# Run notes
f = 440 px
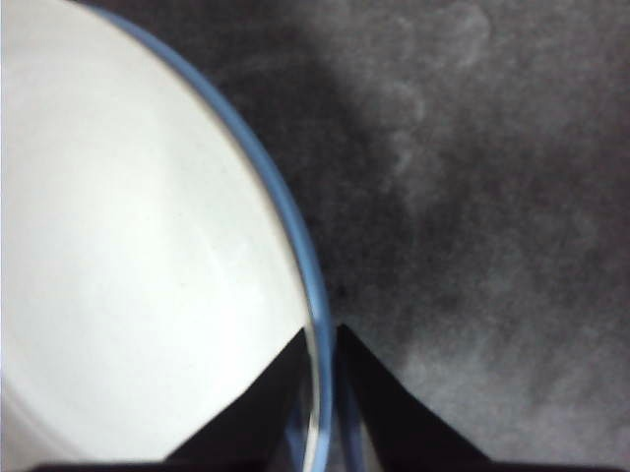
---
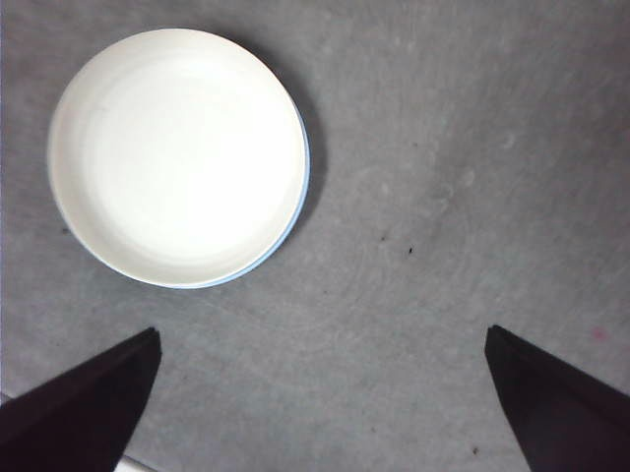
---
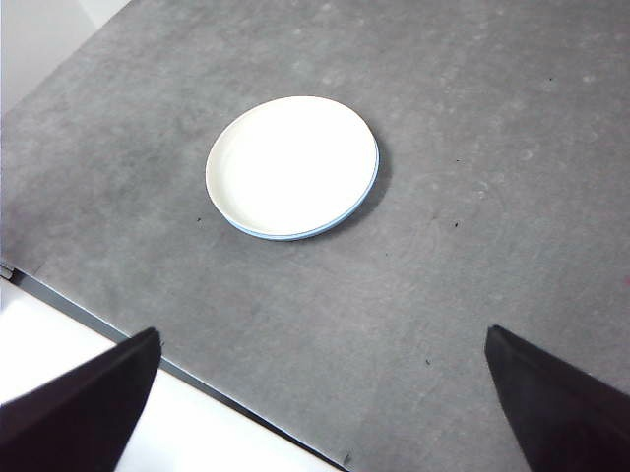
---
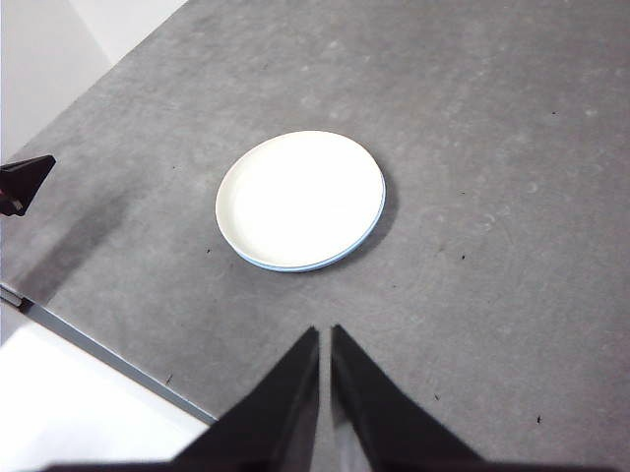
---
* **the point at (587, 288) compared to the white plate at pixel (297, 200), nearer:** the point at (587, 288)
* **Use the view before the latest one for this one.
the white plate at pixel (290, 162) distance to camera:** 0.542 meters
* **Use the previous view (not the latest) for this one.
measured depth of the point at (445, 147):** 0.519 meters
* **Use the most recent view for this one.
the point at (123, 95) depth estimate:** 0.799 meters
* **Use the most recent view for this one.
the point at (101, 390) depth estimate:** 0.468 meters
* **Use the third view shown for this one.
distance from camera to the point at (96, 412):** 0.094 meters
